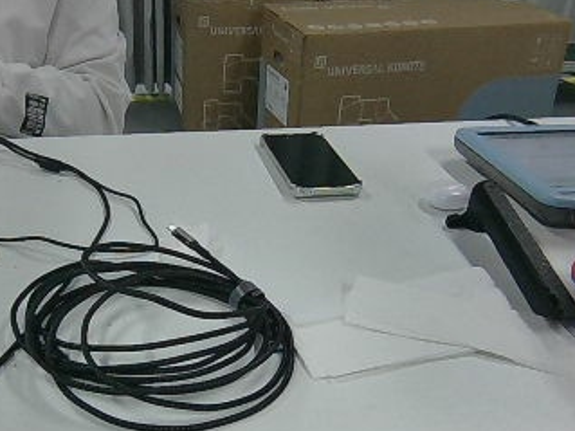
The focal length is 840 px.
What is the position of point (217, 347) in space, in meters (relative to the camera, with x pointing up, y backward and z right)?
(-0.100, -0.628, -0.053)

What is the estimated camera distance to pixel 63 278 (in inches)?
27.99

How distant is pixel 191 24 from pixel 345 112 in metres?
0.626

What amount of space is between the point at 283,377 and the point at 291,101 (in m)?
2.052

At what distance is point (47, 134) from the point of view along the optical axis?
122.1 centimetres

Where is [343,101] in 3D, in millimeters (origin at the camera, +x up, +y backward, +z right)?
(344, -2629, 168)

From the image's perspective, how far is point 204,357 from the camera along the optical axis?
63.9 cm

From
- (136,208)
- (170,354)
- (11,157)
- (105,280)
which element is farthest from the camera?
(11,157)

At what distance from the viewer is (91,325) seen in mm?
670

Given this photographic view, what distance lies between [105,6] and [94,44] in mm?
74

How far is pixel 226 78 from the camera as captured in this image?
294.8cm

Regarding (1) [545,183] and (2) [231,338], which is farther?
(1) [545,183]

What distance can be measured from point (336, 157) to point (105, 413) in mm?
502

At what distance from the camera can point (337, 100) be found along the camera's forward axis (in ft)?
8.604

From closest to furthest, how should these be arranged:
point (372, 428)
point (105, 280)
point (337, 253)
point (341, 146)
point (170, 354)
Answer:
point (372, 428)
point (170, 354)
point (105, 280)
point (337, 253)
point (341, 146)

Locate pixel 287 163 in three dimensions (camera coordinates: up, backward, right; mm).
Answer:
(59, -972, -1)

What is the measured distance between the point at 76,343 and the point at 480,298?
0.355m

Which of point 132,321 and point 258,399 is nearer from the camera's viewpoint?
point 258,399

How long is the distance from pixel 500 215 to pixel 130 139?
45.3cm

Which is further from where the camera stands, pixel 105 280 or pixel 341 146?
pixel 341 146

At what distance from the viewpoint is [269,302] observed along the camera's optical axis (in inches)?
27.50

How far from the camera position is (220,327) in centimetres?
68.2

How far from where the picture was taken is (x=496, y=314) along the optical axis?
729mm
